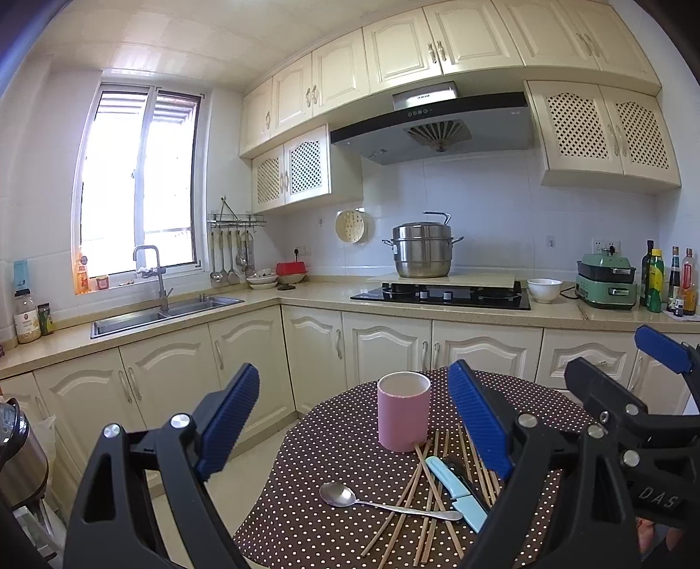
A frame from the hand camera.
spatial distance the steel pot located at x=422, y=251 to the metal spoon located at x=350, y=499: 101.1 cm
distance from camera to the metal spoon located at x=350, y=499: 27.0 cm
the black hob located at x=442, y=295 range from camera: 102.7 cm
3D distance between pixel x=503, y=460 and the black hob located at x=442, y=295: 101.5 cm
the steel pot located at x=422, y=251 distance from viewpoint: 112.7 cm
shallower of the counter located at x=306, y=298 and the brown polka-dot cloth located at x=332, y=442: the brown polka-dot cloth
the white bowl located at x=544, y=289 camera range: 82.0 cm
